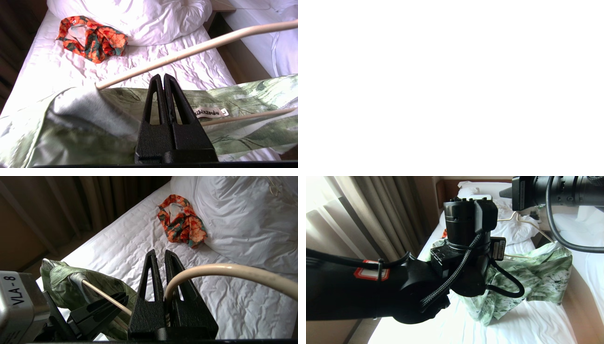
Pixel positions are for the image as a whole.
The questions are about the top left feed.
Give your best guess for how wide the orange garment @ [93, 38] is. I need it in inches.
~8.8 in.

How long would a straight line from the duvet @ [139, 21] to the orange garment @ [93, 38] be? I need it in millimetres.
~281 mm.

